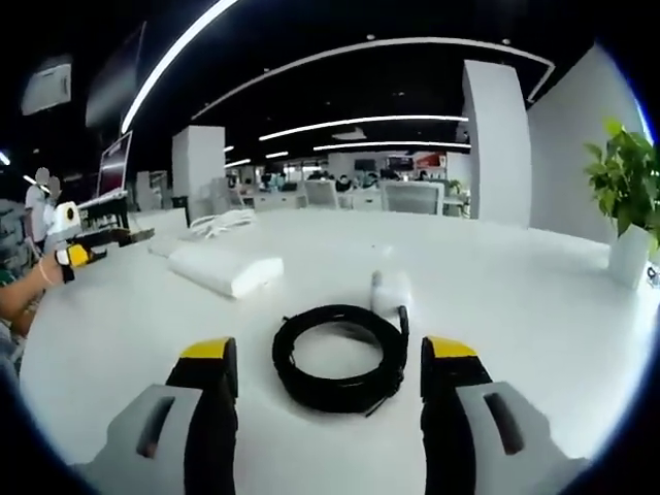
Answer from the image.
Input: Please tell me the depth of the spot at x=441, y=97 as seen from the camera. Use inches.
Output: approximately 120.0 inches
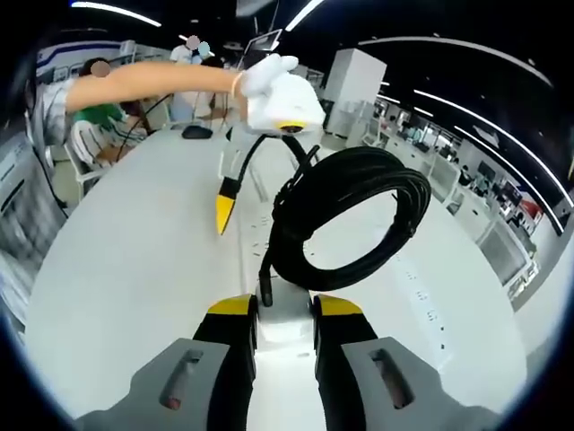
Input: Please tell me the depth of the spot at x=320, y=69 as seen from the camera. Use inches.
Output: approximately 160.7 inches
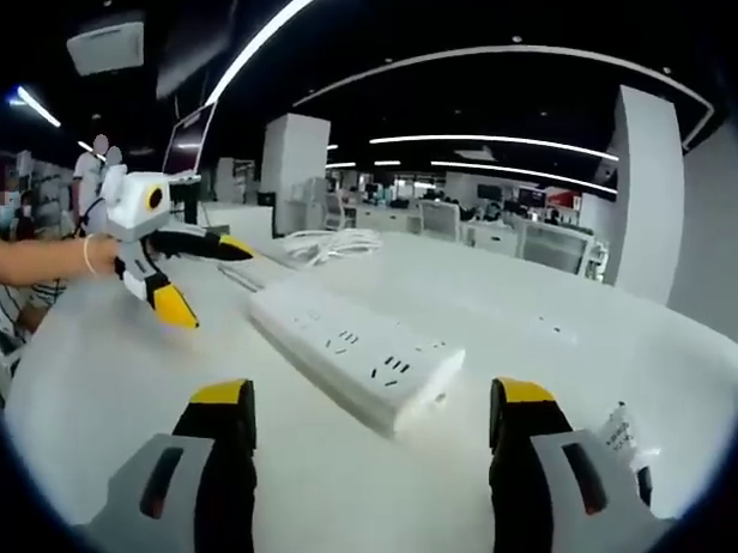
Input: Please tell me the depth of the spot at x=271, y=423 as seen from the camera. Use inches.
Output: approximately 5.2 inches
